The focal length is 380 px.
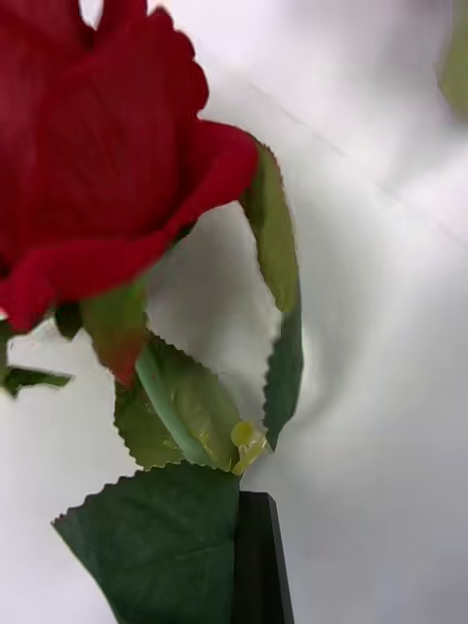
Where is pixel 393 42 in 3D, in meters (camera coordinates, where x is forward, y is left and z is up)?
(0.122, -0.052, 0.087)

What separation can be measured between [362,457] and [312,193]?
0.285 feet

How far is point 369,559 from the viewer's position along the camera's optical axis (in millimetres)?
120

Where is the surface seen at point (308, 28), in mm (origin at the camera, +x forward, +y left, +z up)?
(123, -25, 93)

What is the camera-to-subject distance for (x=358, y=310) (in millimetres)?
123

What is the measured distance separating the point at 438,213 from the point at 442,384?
5.4 centimetres

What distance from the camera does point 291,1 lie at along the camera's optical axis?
12.3 centimetres

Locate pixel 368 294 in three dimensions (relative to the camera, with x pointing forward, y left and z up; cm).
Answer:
(12.0, -4.3, 0.5)

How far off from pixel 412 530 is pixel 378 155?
4.66 inches

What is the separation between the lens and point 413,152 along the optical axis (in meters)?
0.12

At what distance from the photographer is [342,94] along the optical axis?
12.2cm

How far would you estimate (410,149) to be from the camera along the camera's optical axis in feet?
0.40

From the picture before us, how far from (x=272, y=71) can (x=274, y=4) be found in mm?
23

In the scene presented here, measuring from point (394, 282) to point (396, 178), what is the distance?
0.03 meters

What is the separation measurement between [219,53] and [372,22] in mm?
50

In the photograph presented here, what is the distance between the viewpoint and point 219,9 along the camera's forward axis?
0.13m

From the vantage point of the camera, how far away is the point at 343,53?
122 millimetres

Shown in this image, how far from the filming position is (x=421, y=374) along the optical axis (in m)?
0.12
